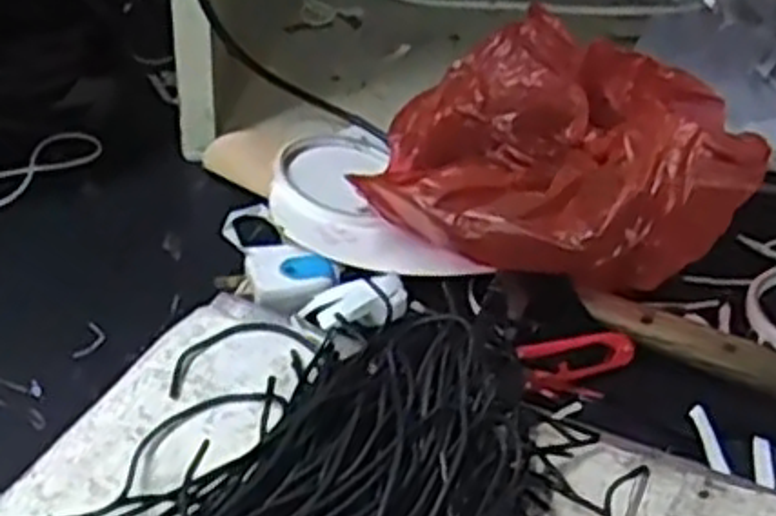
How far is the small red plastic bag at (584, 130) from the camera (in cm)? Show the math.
Opposite edges: (411, 99), (718, 240)
Physical span ≈ 18.9 cm
Apparent span = √((718 - 411)² + (240 - 99)²) = 338 px
Focal length ≈ 1050 px
Depth = focal length × physical span / apparent span = 1050 × 18.9 / 338 = 58.7 cm
